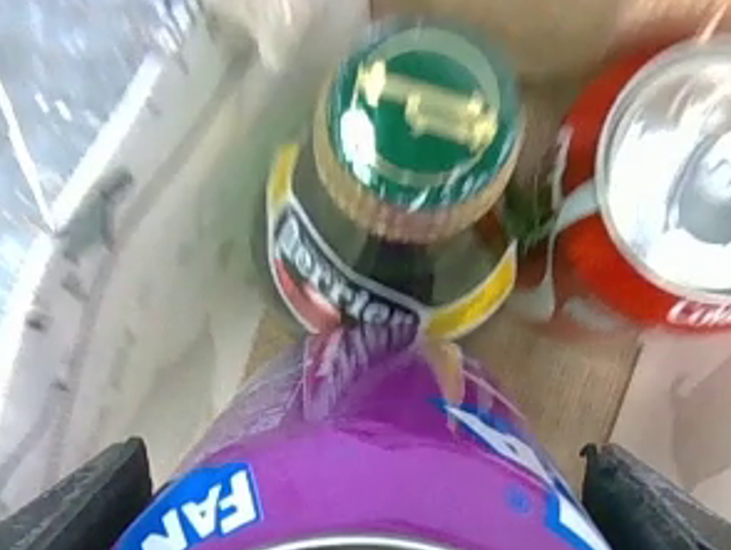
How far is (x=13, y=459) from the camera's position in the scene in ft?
0.526

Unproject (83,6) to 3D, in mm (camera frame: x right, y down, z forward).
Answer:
(-90, -85, 318)

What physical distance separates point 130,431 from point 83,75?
0.142 m

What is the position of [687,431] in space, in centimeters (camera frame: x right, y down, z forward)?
(9.1, 4.4, 26.9)

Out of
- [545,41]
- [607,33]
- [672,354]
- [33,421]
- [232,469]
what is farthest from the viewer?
[672,354]

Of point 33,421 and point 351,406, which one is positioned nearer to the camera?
point 351,406

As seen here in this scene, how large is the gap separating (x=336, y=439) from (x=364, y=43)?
0.053 metres

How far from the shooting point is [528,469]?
3.97 inches

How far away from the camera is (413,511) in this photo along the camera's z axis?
8.7 cm

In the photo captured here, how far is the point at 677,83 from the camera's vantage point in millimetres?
196

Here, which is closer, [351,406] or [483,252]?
[351,406]

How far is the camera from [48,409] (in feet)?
0.555

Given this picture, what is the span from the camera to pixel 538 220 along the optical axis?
217 millimetres

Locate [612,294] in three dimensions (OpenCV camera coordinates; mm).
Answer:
(53, 4, 207)

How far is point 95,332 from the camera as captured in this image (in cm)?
18.2

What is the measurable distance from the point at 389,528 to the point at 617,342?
23.7cm

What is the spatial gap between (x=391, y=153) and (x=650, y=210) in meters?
0.092

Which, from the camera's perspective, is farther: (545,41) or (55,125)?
(55,125)

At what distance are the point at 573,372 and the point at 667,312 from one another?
10.7cm

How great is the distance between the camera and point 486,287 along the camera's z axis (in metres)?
0.191

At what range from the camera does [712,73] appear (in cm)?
19.5

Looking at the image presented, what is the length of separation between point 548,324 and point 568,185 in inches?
3.19

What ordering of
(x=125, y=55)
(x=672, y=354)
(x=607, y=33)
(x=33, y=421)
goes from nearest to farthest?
(x=33, y=421), (x=607, y=33), (x=672, y=354), (x=125, y=55)
